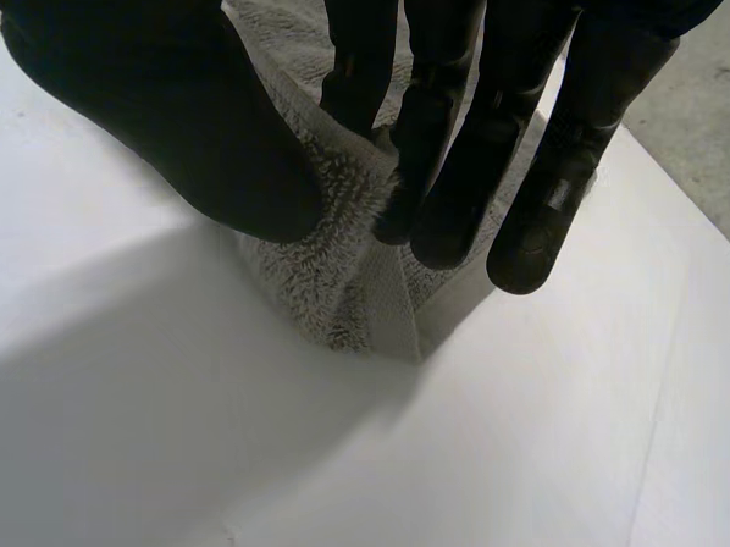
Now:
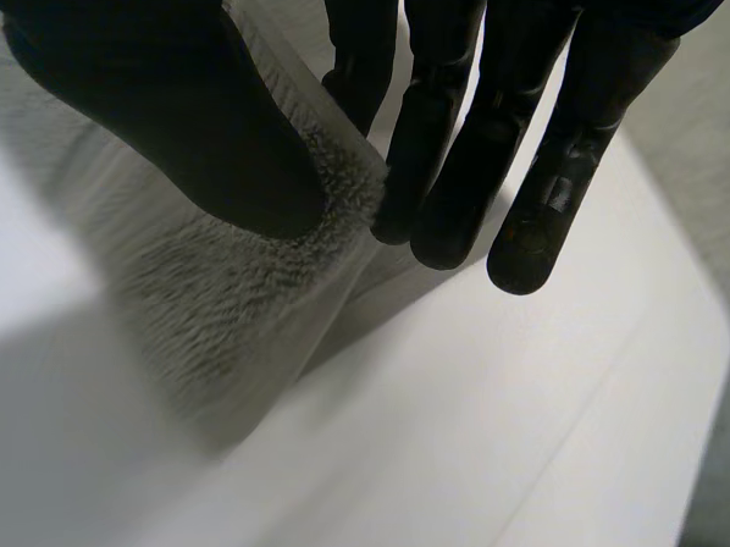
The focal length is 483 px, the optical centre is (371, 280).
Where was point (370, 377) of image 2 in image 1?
[429, 371]
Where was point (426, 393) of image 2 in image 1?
[497, 383]
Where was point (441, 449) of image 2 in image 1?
[531, 450]
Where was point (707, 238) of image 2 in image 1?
[715, 198]
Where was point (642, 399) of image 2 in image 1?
[714, 366]
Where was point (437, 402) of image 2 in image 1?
[512, 392]
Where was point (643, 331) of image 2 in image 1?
[691, 293]
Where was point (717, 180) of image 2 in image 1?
[713, 136]
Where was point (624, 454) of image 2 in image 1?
[717, 430]
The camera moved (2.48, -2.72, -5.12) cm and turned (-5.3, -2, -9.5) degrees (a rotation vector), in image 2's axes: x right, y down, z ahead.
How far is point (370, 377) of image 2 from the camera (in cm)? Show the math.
Match in image 1: (429, 371)
Lens distortion: small
With the camera's turn undone = (429, 371) rotated by (5.3, 2, 9.5) degrees = (433, 335)
Parallax in x = 433 − 370 = 63 px
Pixels from centre = 433 − 371 = 62 px
Depth = (focal length × move right − pixels from centre × move ahead) ÷ parallax = (483 × 2.48 − 62 × (-5.12)) ÷ 63 = (1197.84 − (-317.44)) ÷ 63 = 1515.28 ÷ 63 = 24.1 cm
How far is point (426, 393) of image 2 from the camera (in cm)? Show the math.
Match in image 1: (497, 383)
Lens distortion: small
With the camera's turn undone = (497, 383) rotated by (5.3, 2, 9.5) degrees = (498, 358)
Parallax in x = 498 − 426 = 72 px
Pixels from centre = 498 − 371 = 127 px
Depth = (focal length × move right − pixels from centre × move ahead) ÷ parallax = (483 × 2.48 − 127 × (-5.12)) ÷ 72 = (1197.84 − (-650.24)) ÷ 72 = 1848.08 ÷ 72 = 25.7 cm
